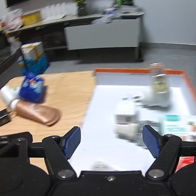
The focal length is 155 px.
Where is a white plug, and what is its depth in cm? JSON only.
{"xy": [156, 99], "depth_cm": 30.0}
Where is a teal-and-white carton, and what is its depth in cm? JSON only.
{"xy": [178, 124], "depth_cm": 24.2}
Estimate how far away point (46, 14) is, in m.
1.512
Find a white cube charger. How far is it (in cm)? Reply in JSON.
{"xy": [124, 115], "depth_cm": 28.3}
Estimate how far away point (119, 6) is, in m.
1.380
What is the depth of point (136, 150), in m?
0.245
